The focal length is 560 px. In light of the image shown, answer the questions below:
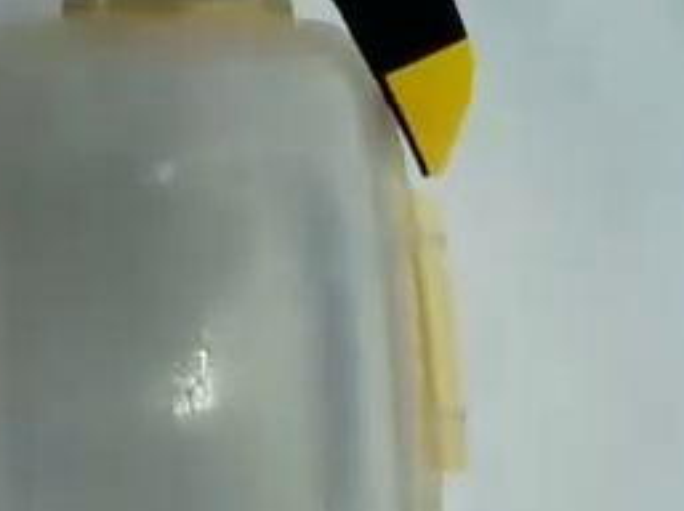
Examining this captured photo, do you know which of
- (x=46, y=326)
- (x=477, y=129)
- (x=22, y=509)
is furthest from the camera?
(x=477, y=129)

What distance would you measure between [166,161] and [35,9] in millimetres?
125

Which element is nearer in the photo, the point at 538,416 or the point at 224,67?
the point at 224,67

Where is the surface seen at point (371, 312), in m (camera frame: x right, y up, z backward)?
(0.008, -0.016, -0.155)

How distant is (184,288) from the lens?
147mm

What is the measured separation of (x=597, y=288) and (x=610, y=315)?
13 millimetres

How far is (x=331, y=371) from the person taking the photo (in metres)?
0.147

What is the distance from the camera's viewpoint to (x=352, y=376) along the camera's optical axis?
14.6 centimetres

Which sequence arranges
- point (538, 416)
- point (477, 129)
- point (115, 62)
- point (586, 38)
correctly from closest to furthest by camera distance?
point (115, 62), point (538, 416), point (477, 129), point (586, 38)

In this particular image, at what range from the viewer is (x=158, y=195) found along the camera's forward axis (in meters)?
0.151

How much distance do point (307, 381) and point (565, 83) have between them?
0.221m

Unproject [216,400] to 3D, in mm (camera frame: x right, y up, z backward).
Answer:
(-31, -37, -137)

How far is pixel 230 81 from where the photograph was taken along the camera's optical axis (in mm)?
164

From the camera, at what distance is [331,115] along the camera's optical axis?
171mm

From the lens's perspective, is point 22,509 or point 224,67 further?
point 224,67

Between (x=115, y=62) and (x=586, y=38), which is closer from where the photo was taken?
(x=115, y=62)

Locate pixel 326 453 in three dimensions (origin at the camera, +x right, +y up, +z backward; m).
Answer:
(-0.002, -0.050, -0.136)

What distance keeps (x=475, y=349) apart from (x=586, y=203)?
0.323ft

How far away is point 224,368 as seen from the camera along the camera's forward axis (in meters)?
0.141

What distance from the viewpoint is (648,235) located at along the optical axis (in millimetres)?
256

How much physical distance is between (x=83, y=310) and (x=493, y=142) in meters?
0.184

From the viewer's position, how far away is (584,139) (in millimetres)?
263

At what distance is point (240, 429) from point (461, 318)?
0.338 feet
